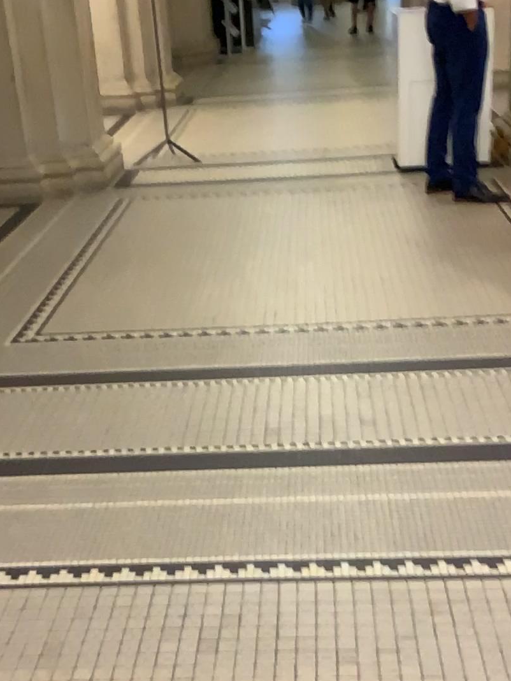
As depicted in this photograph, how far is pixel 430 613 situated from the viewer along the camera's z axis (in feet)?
7.49

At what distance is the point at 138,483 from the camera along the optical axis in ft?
9.60

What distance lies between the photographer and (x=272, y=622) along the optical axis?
7.52ft

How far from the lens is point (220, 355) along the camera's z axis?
12.4 feet

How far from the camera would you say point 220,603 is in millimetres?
2359

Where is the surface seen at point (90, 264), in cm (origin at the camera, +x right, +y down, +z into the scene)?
(-78, -36, 483)

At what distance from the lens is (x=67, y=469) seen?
304 cm

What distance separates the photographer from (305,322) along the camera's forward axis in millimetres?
4030

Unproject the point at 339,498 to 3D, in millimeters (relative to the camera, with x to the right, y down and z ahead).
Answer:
(229, 432, 2782)

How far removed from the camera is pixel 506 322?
390 centimetres

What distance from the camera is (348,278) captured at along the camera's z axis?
4.48m
